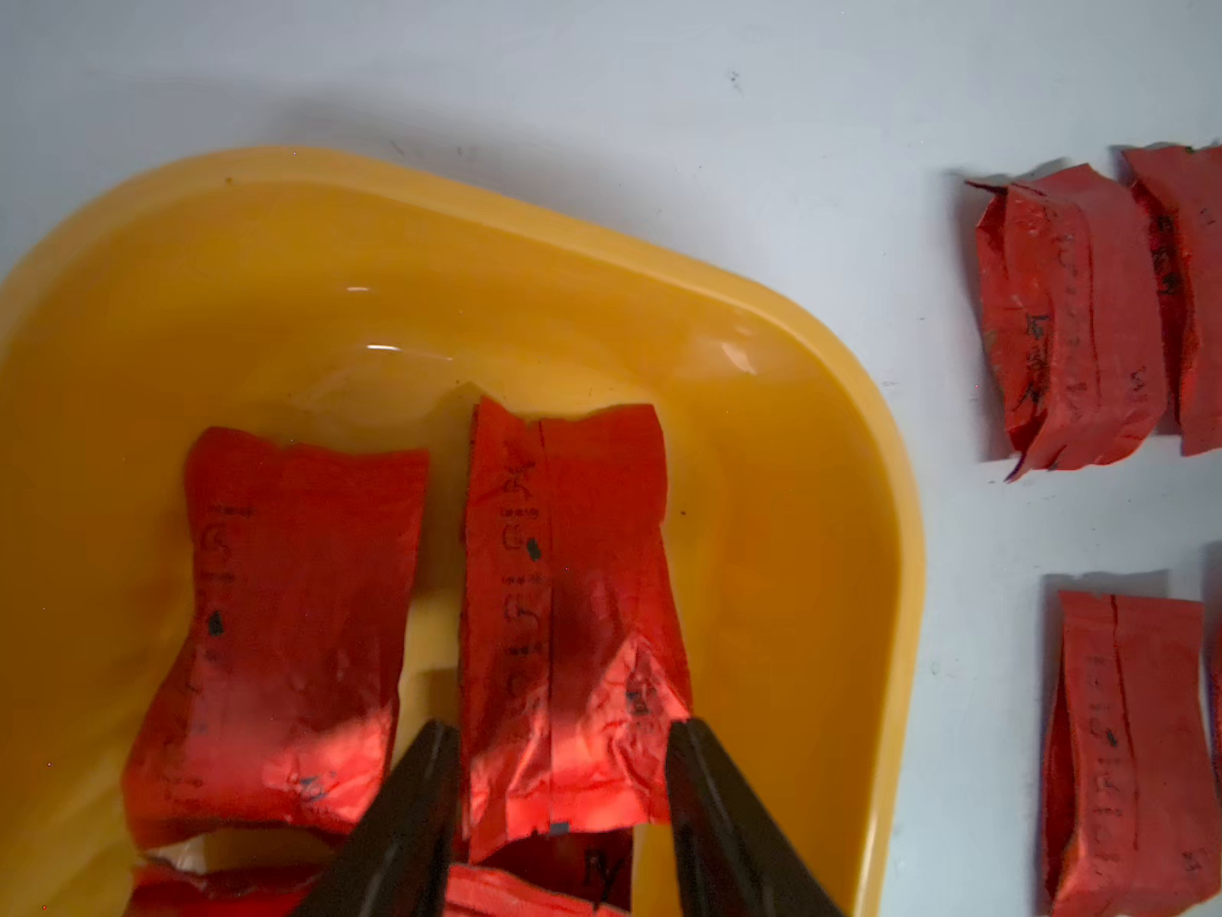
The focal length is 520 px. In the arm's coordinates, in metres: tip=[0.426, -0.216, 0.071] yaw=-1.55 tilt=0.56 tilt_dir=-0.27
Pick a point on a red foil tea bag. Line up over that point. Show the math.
Red foil tea bag: pixel (266, 730)
Where the gripper would land: (556, 709)
Offset right in the image: about -0.061 m
Offset up in the image: about -0.006 m
Image right, in the arm's axes = (cos(yaw), sin(yaw)) = (cos(-1.55), sin(-1.55)) = (0.021, -1.000)
Image up, in the arm's axes = (-sin(yaw), cos(yaw)) = (1.000, 0.021)
Move = offset right * image right + offset up * image up = -0.061 * (0.021, -1.000) + (-0.006) * (1.000, 0.021) = (-0.007, 0.061) m
Target = tip + move = (0.426, -0.216) + (-0.007, 0.061) = (0.419, -0.155) m
Length of the move = sqrt((-0.007)^2 + 0.061^2) = 0.061 m
Lined up before the move (within 0.02 m)? 0.061 >= 0.02, so no
